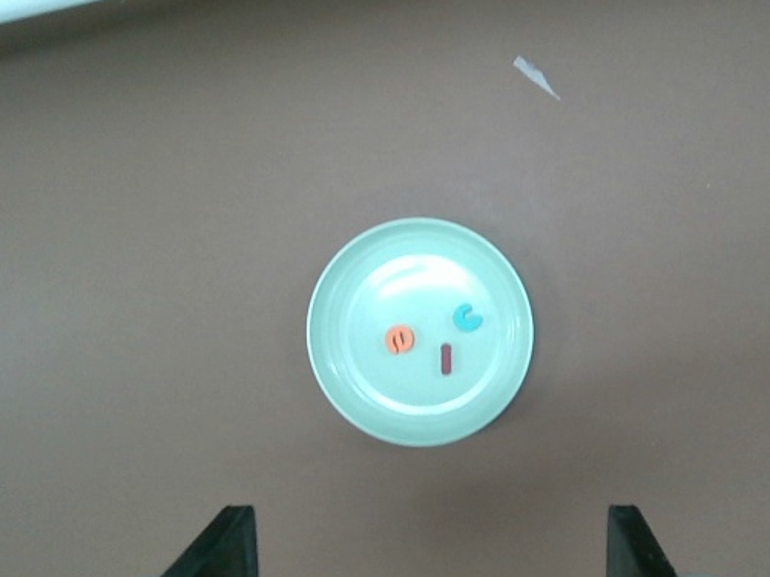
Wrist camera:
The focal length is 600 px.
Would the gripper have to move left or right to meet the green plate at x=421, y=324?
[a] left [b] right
a
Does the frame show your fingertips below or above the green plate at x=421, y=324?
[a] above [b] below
b
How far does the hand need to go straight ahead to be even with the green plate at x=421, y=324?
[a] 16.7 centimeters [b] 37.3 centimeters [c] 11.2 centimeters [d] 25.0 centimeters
b
